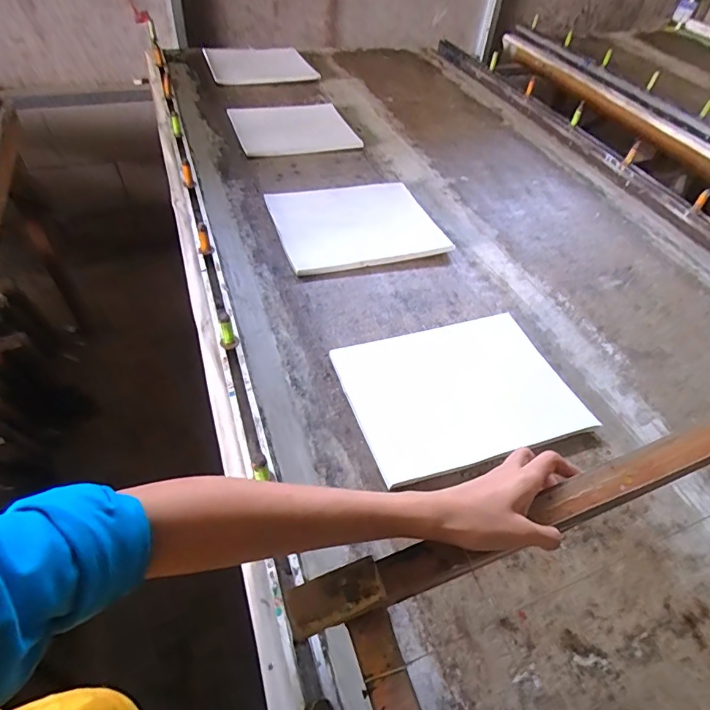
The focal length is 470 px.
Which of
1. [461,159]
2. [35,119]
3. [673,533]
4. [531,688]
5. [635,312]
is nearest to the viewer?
[531,688]

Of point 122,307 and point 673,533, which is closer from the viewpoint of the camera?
point 673,533

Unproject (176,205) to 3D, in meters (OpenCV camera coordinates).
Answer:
(-0.313, -0.264, 0.822)

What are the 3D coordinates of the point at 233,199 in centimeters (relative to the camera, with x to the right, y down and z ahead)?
(-21.5, -27.5, 82.6)

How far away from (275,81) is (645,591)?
1294 millimetres

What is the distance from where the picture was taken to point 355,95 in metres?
1.243

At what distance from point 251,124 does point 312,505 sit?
0.951 m

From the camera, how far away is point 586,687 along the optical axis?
39.2 cm

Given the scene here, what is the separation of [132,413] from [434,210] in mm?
1292

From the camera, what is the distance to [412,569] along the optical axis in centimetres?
34.2

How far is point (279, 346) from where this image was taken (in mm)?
614

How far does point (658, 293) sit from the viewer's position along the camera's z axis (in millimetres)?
765

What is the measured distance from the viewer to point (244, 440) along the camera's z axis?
1.584ft

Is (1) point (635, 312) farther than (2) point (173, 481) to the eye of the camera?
Yes

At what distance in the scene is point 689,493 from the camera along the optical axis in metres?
0.522

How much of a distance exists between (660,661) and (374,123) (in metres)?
1.117

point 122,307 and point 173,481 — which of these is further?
point 122,307

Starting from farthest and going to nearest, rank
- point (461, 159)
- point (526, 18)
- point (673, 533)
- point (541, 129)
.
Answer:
1. point (526, 18)
2. point (541, 129)
3. point (461, 159)
4. point (673, 533)

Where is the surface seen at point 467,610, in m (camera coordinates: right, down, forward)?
(0.102, 0.232, 0.424)

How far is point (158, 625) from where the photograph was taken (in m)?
1.121

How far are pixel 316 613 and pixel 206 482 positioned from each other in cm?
11.8

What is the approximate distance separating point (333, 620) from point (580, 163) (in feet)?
3.637

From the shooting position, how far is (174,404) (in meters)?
1.739
